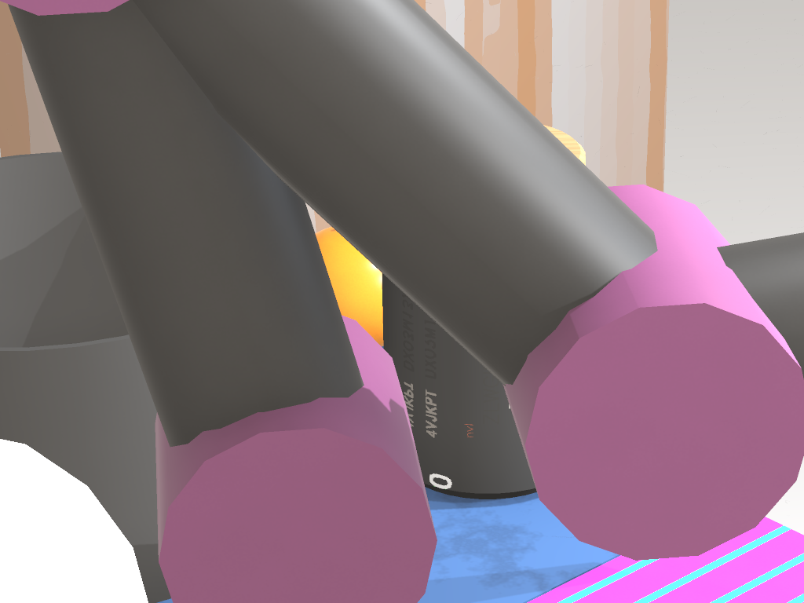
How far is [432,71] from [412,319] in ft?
0.993

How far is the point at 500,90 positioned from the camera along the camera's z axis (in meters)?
0.712

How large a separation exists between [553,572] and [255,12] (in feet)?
1.160

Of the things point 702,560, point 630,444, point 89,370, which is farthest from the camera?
point 702,560

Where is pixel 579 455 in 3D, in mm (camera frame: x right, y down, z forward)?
(51, 44, 704)

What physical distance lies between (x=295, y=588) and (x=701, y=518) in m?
0.125

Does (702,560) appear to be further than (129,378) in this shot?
Yes

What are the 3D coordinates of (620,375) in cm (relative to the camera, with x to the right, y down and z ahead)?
(6.2, 2.1, 69.4)

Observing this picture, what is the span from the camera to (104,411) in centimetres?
89.8

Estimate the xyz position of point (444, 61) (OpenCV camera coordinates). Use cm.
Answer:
(1.2, -6.8, 69.6)

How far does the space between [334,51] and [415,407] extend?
343mm

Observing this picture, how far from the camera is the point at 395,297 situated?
0.991 m

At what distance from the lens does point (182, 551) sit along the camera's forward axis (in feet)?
2.405

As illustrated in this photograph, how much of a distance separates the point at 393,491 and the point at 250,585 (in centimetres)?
5.3

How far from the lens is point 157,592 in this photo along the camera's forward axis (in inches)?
37.02

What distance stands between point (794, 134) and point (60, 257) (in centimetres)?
217.2

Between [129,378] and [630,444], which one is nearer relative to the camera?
[630,444]

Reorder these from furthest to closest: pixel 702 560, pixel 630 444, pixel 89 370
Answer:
1. pixel 702 560
2. pixel 89 370
3. pixel 630 444

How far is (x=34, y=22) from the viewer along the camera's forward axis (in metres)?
0.685

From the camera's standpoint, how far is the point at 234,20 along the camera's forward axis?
0.673 metres

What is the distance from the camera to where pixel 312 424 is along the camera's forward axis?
72.3 cm

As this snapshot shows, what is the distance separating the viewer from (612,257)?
70.8 cm

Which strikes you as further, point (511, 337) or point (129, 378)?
point (129, 378)
